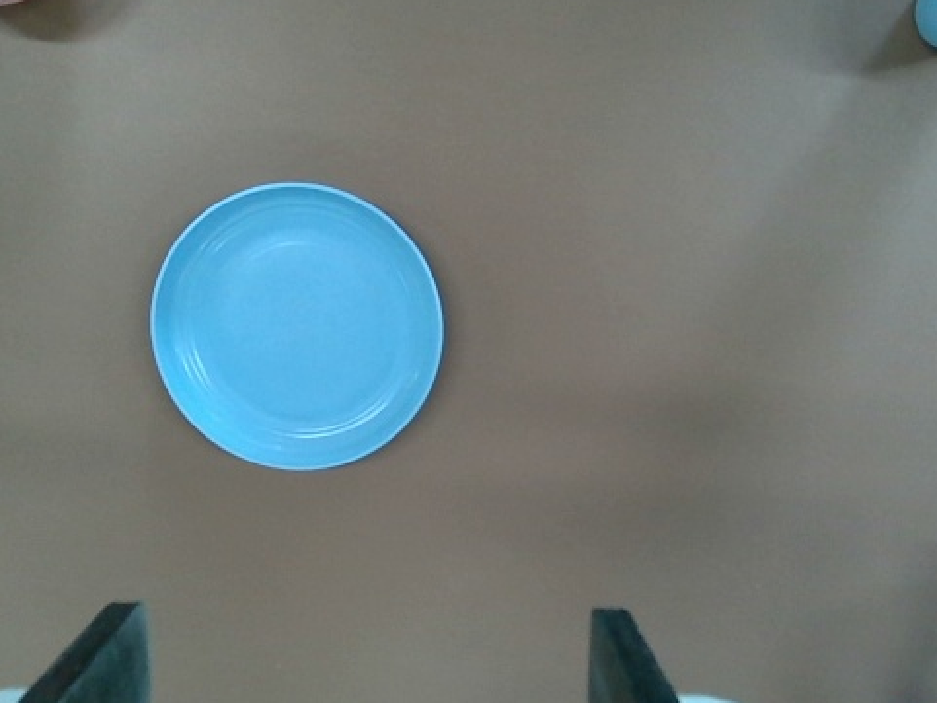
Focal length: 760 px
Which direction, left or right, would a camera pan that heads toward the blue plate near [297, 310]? Left
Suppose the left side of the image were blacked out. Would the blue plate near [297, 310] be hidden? Yes
